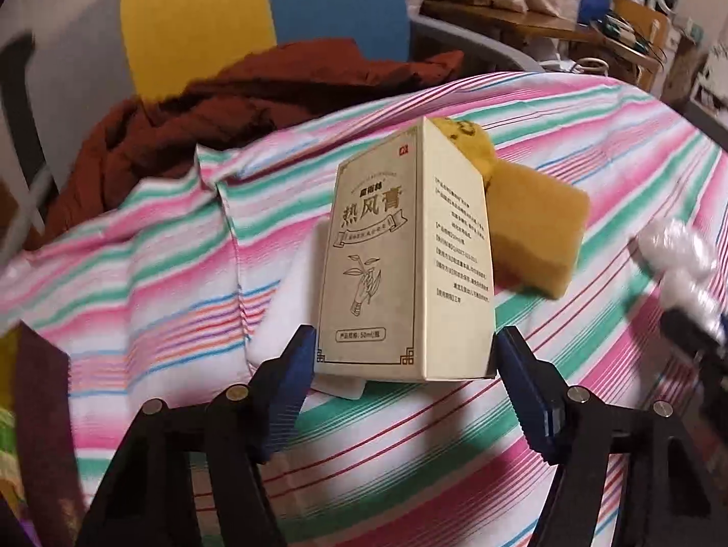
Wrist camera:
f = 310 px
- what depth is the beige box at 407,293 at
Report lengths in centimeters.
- 9 cm.
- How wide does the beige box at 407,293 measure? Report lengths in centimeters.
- 7 cm.
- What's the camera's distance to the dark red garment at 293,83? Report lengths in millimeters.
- 332 mm.
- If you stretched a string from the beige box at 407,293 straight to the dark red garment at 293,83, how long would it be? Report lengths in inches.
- 14 in.
